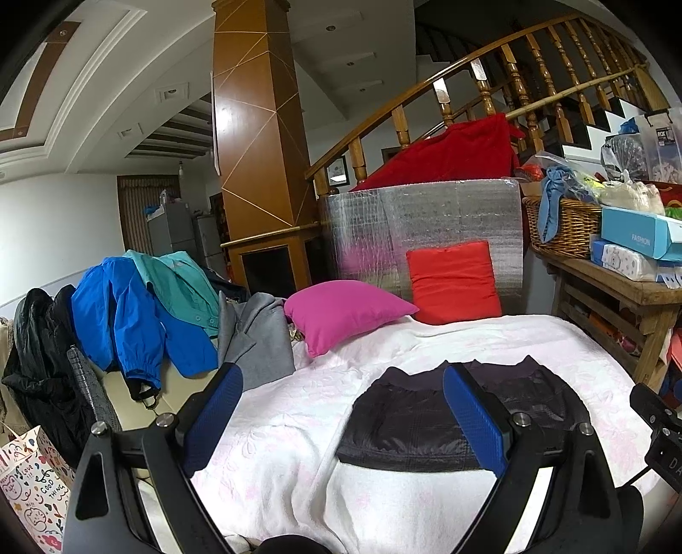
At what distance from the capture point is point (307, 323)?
2.691 feet

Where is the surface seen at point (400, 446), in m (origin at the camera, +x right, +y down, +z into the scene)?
(0.103, 0.269, 0.392)

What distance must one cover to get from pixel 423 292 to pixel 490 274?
1.092 ft

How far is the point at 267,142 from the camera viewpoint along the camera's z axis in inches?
40.12

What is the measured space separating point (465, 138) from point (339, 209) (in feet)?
2.40

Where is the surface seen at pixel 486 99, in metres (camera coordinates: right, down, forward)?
(0.768, -1.022, 0.934)

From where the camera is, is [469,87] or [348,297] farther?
[469,87]

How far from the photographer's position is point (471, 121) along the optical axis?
38.31 inches

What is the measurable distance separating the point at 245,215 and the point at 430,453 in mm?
1182

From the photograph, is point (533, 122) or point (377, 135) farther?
point (377, 135)

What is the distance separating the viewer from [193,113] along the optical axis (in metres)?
2.54

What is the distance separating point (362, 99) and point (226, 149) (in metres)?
3.68

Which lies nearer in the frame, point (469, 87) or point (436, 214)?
point (436, 214)

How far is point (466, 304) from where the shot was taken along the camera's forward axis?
39.66 inches

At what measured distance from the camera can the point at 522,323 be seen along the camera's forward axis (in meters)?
0.83

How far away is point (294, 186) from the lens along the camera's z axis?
44.47 inches

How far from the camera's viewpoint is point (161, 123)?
7.027ft

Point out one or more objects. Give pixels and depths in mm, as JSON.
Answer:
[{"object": "dark quilted garment", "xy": [409, 422], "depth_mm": 442}, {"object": "white-pink blanket", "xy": [299, 426], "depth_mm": 563}, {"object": "magenta pillow", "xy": [341, 311], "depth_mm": 817}, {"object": "red pillow", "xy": [452, 281], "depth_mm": 1074}]
